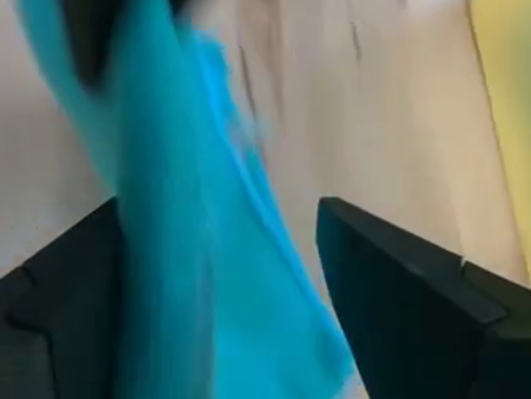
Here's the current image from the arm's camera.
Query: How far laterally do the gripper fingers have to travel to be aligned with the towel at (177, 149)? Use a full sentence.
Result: The lateral move that lines the hand up with the towel at (177, 149) is 0.5 inches to the left.
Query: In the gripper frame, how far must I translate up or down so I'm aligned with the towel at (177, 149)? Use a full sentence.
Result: To line the gripper up with the towel at (177, 149) in its own frame, it must move 0.9 inches up.
